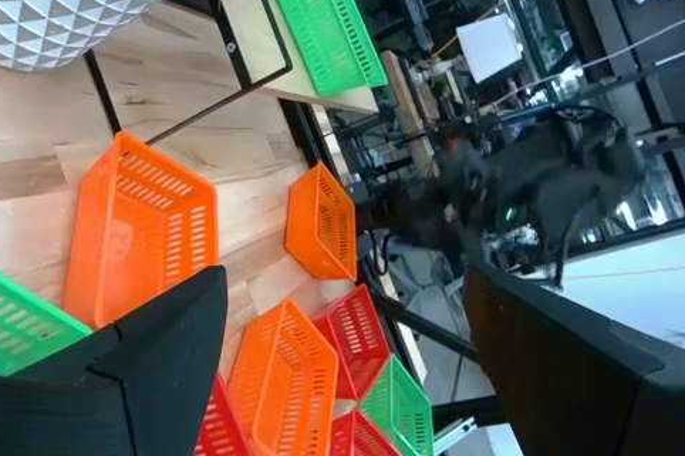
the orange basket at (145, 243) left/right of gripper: Left
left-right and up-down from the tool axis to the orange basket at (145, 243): 15.2cm to the left and 11.8cm down
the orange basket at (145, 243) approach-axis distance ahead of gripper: 27.8cm
